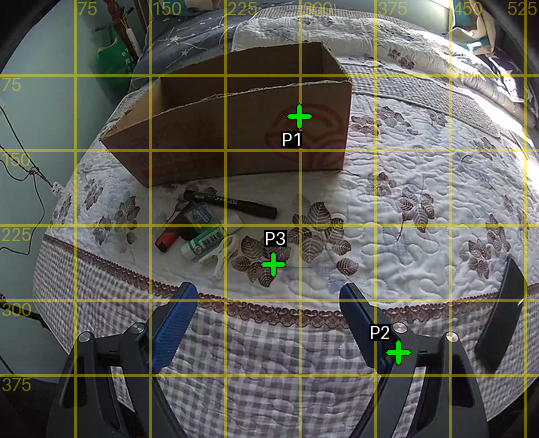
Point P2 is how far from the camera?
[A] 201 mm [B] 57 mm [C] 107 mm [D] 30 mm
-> B
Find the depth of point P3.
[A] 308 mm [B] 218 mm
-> B
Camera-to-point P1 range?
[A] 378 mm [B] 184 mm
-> B
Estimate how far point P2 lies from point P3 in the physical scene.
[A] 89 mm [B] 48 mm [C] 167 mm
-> C
